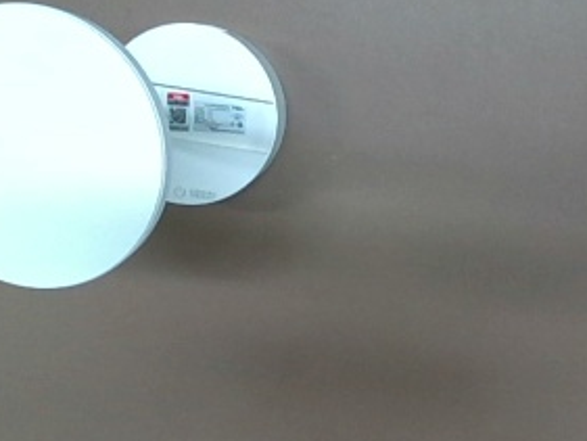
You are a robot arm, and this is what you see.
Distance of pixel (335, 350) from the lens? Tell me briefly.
Approximately 59.0 cm.
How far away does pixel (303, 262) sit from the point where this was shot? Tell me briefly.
It's about 58.0 cm away.
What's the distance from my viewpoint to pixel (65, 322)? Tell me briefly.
Pixel (65, 322) sits about 61.2 cm away.
